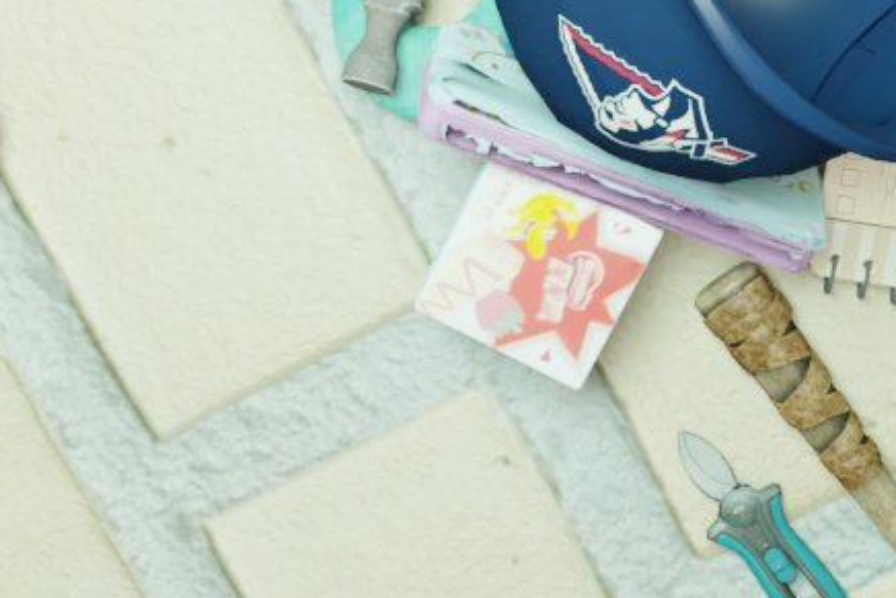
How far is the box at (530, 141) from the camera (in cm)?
92.7
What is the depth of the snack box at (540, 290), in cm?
95.3
